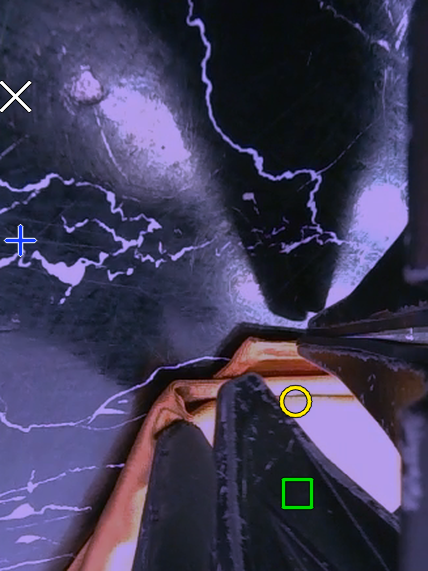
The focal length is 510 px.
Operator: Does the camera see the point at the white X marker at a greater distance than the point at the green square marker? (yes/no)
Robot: no
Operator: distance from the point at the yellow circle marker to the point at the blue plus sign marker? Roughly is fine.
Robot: I'd say 10 centimetres.
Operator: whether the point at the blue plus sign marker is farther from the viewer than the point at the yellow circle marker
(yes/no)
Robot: no
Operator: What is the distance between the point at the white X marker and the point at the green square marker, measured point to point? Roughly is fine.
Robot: Roughly 9 centimetres in a straight line.
